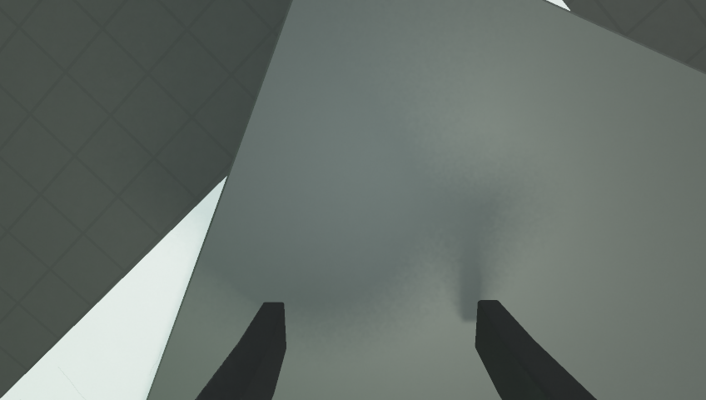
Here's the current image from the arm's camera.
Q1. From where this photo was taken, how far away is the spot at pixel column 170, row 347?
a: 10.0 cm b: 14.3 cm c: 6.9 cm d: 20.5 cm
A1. b

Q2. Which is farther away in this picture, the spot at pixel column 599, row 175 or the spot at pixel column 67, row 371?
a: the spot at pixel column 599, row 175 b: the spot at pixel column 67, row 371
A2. b

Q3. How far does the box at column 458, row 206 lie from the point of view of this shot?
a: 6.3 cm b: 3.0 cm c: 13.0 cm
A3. c

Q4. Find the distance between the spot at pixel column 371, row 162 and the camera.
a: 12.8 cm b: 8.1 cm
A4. a

